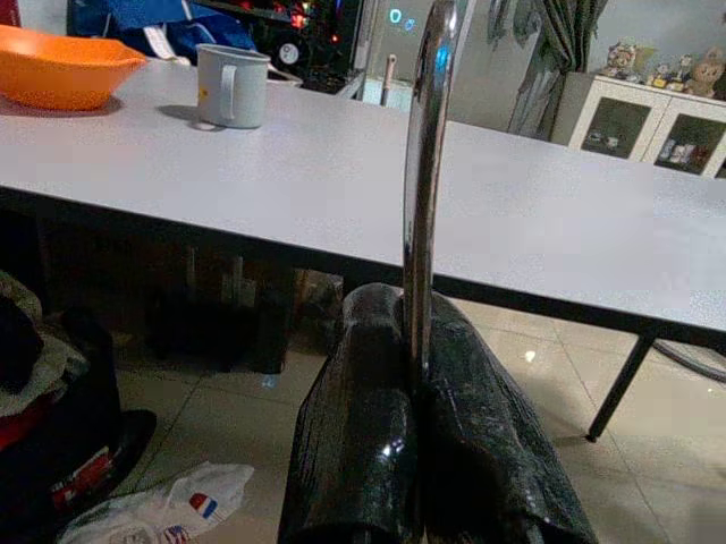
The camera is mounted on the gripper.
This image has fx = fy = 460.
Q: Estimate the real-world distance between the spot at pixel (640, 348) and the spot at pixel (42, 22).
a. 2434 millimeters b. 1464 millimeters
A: b
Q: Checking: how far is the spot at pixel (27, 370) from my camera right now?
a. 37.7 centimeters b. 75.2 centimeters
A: b
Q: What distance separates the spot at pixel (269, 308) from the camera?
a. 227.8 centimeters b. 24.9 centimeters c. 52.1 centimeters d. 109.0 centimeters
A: d
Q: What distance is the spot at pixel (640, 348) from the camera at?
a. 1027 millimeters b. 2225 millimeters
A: a
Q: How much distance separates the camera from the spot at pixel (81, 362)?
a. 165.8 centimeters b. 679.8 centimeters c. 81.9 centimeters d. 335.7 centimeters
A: c
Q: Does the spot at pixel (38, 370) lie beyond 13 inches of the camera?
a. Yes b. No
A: a
